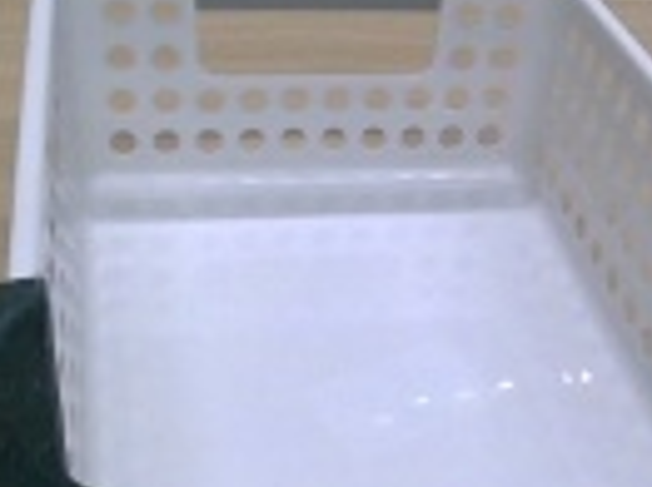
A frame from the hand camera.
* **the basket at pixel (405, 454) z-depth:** 0.279 meters
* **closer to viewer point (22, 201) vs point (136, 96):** point (22, 201)
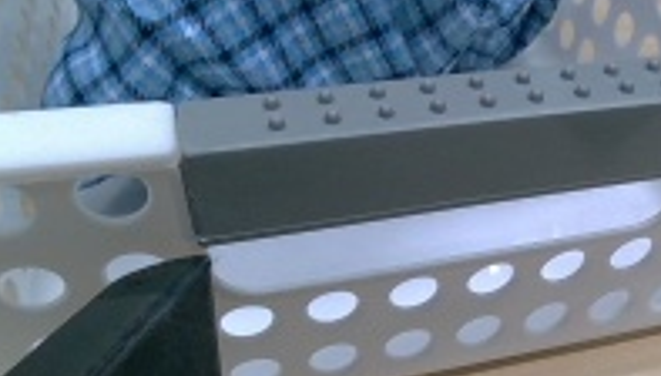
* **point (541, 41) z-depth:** 0.249 meters
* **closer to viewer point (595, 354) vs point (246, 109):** point (246, 109)
